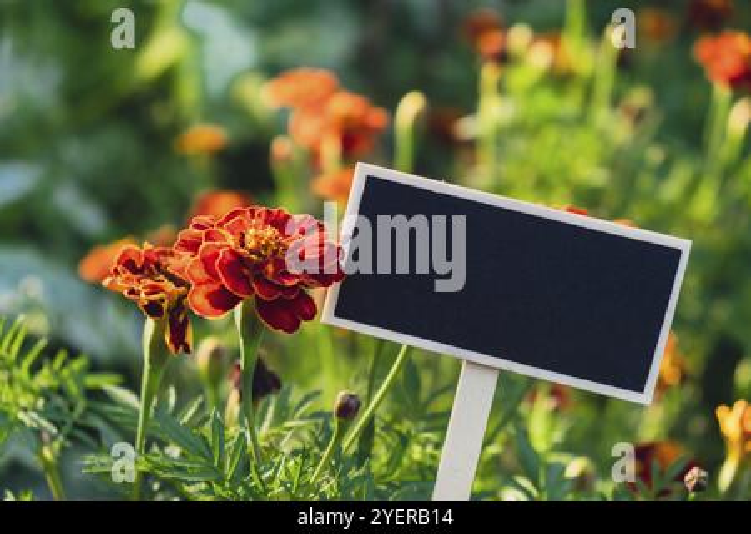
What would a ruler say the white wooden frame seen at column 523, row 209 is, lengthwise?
98 millimeters
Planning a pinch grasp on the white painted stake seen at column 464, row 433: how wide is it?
10 millimeters
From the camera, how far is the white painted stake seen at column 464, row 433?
632 millimeters
